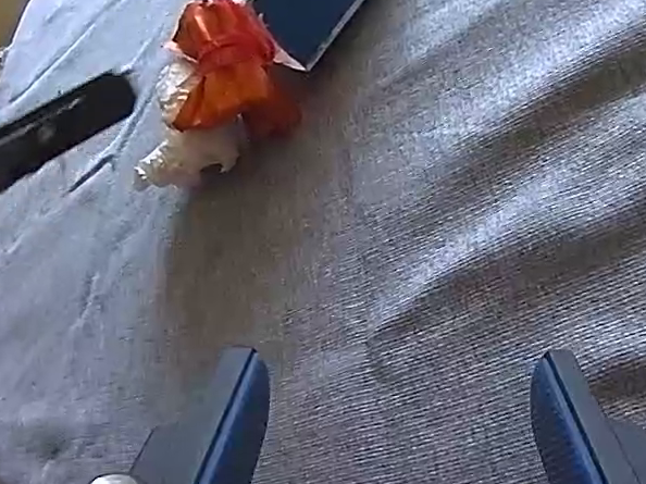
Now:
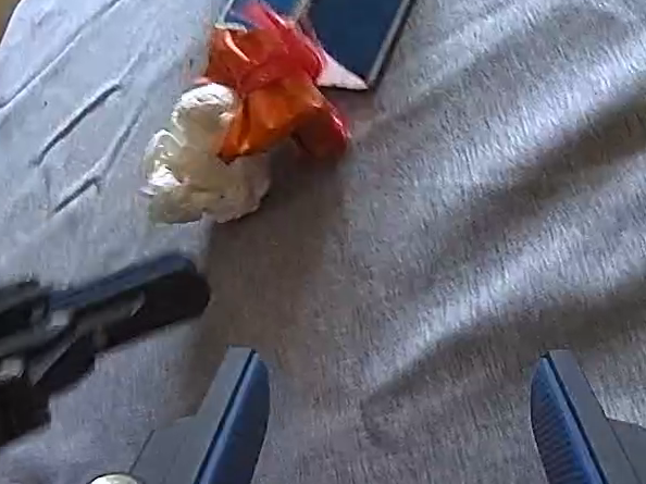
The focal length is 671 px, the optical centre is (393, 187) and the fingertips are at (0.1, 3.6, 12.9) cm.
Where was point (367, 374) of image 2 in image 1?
[372, 314]
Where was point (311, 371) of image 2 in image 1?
[318, 316]
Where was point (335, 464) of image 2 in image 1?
[342, 402]
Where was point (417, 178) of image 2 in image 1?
[417, 132]
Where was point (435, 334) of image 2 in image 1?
[436, 271]
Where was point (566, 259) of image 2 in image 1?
[556, 196]
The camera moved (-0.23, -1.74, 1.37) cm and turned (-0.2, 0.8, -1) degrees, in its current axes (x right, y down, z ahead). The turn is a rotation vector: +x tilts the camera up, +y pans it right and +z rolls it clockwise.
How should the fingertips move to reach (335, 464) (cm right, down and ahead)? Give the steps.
Same point in image 1: (342, 402)
Lens distortion: too large to triangulate
Estimated depth ≈ 19.1 cm
Right of the camera ≈ -1.7 cm
Down from the camera ≈ 8.4 cm
From the fingertips = (right, down, depth) - fingertips = (-1.7, 8.4, 19.1) - (0.1, 3.6, 12.9) = (-1.8, 4.8, 6.2) cm
Between the fingers? no
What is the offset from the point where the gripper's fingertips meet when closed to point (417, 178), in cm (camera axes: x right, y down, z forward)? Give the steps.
Same point in image 1: (417, 132)
Lens distortion: small
Corrected for the turn = (417, 132) rotated by (0.2, -0.8, 1) degrees = (409, 130)
Shift in y = 130 - 178 = -48 px
Pixels from centre = 130 - 187 = -57 px
Depth = (focal length × move down - pixels from centre × move ahead) / shift = (671 × (-1.74) - (-57) × 1.37) / (-48) = (-1167.54 - (-78.09)) / (-48) = -1089.45 / (-48) = 22.7 cm
Right of the camera = (x - centre x) × depth / focal length = (417 - 393) × 22.7 / 671 = 0.8 cm
Down from the camera = (y - centre y) × depth / focal length = (178 - 187) × 22.7 / 671 = -0.3 cm
From the fingertips = (right, down, depth) - fingertips = (0.8, -0.3, 22.7) - (0.1, 3.6, 12.9) = (0.7, -3.9, 9.8) cm
Between the fingers? no
